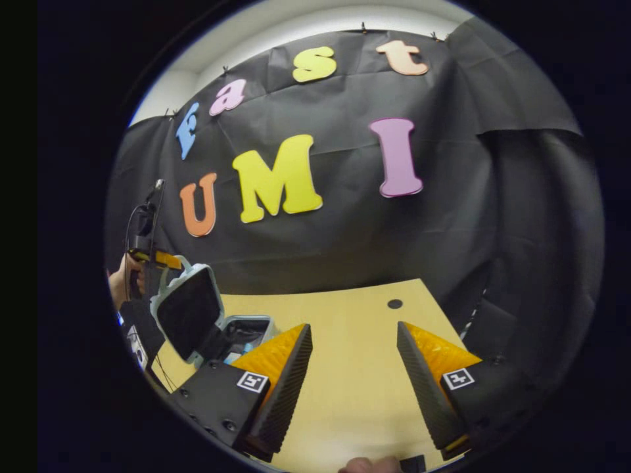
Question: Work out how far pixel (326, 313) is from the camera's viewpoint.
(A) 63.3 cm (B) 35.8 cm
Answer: A

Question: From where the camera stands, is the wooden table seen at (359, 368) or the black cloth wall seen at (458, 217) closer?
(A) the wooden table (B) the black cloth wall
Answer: A

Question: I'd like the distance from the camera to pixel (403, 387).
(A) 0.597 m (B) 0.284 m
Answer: B

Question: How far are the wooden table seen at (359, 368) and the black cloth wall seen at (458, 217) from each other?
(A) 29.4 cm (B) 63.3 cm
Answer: B

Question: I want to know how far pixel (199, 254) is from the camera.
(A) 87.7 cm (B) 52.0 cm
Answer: A

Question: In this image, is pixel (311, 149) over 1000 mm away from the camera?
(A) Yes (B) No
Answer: B

